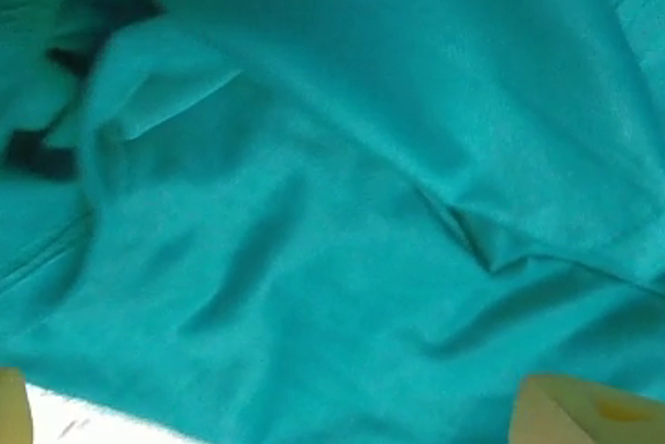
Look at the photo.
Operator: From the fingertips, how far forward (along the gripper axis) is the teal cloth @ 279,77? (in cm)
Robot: 7.4cm.
